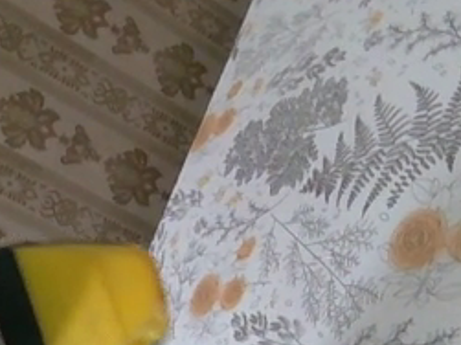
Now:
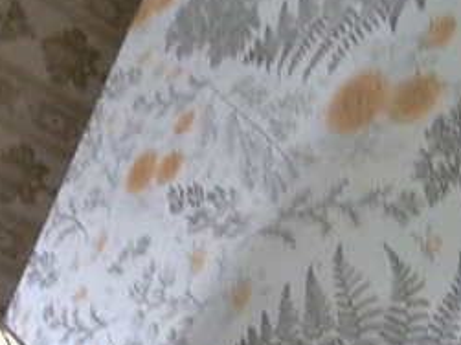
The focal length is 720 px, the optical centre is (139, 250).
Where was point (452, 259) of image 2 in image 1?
out of view
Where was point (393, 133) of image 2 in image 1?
[457, 274]
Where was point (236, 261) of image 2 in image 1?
out of view
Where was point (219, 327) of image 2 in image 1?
out of view
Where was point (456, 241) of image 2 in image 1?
out of view
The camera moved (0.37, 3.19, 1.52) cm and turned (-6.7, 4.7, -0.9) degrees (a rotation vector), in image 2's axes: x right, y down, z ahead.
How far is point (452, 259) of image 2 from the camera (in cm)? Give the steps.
Match in image 1: out of view, so can't triangulate
Depth ≈ 32.1 cm
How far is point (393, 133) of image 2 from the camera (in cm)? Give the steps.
Match in image 1: (457, 274)
Lens distortion: small
Corrected for the turn = (457, 274) rotated by (6.7, -4.7, 0.9) degrees = (390, 195)
Disparity in y = 195 − 133 = 62 px
Pixels from centre = 195 − 250 = -55 px
Depth = (focal length × move down − pixels from centre × move ahead) / disparity = (720 × 3.19 − (-55) × 1.52) / 62 = (2296.8 − (-83.6)) / 62 = 2380.4 / 62 = 38.4 cm
